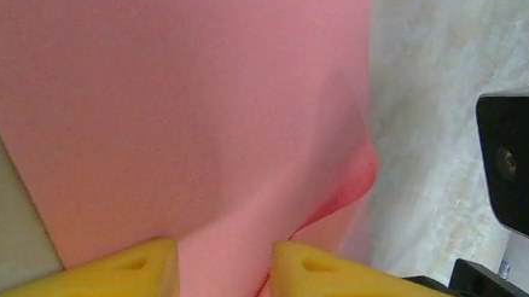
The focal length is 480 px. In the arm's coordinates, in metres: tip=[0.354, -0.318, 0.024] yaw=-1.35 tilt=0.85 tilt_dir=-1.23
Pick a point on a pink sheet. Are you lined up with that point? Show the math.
Pink sheet: pixel (153, 4)
Going straight down, the gripper lands at: (194, 245)
Gap right in the picture ~ -0.007 m
Gap up in the picture ~ 0.052 m
Picture right, in the arm's axes = (cos(yaw), sin(yaw)) = (cos(-1.35), sin(-1.35)) = (0.219, -0.976)
Picture up, in the arm's axes = (-sin(yaw), cos(yaw)) = (0.976, 0.219)
Move = gap right * picture right + gap up * picture up = -0.007 * (0.219, -0.976) + 0.052 * (0.976, 0.219) = (0.049, 0.018) m
Goal = tip + move = (0.354, -0.318) + (0.049, 0.018) = (0.403, -0.300) m
Distance to move = sqrt(0.049**2 + 0.018**2) = 0.052 m
Lined up (within 0.02 m)? 0.052 >= 0.02, so no
